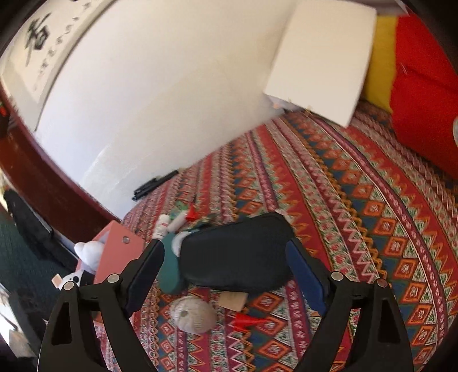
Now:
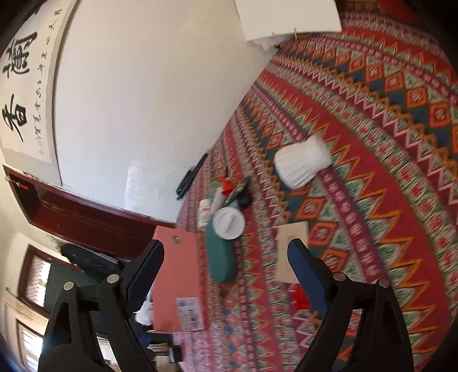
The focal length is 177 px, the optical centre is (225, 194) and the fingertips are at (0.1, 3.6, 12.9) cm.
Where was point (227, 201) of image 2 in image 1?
[189, 227]
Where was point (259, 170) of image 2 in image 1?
[226, 212]
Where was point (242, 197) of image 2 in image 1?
[203, 228]
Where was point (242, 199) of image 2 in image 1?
[203, 230]
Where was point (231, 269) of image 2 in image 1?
[178, 285]
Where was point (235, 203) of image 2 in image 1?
[195, 232]
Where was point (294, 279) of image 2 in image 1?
[234, 307]
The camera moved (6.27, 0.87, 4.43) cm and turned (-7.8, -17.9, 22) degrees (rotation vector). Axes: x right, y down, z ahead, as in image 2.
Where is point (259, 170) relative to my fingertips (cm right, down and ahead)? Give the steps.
Same point in image 1: (226, 212)
Lens distortion: small
Without the rotation = (226, 212) rotated by (7.8, 17.9, -22) degrees = (284, 176)
Disparity in x = 284 - 259 = 25 px
Pixels from centre = 284 - 225 = 59 px
Depth = (focal length * move right - pixels from centre * move ahead) / disparity = (177 * 6.27 - 59 * 4.43) / 25 = (1109.79 - 261.37) / 25 = 848.42 / 25 = 33.9 cm
Right of the camera ≈ 6.7 cm
Down from the camera ≈ -4.6 cm
From the fingertips = (right, down, depth) - fingertips = (6.7, -4.6, 33.9) - (0.1, 3.6, 12.9) = (6.6, -8.2, 21.0) cm
Between the fingers? no
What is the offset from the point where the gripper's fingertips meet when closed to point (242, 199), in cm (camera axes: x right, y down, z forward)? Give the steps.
Same point in image 1: (203, 230)
Lens distortion: small
Without the rotation = (203, 230) rotated by (7.8, 17.9, -22) degrees = (268, 201)
Disparity in x = 268 - 242 = 26 px
Pixels from centre = 268 - 225 = 43 px
Depth = (focal length * move right - pixels from centre * move ahead) / disparity = (177 * 6.27 - 43 * 4.43) / 26 = (1109.79 - 190.49) / 26 = 919.3 / 26 = 35.4 cm
Right of the camera = (x - centre x) * depth / focal length = (242 - 225) * 35.4 / 177 = 3.4 cm
Down from the camera = (y - centre y) * depth / focal length = (199 - 194) * 35.4 / 177 = 1.0 cm
From the fingertips = (right, down, depth) - fingertips = (3.4, 1.0, 35.4) - (0.1, 3.6, 12.9) = (3.3, -2.6, 22.5) cm
Between the fingers? no
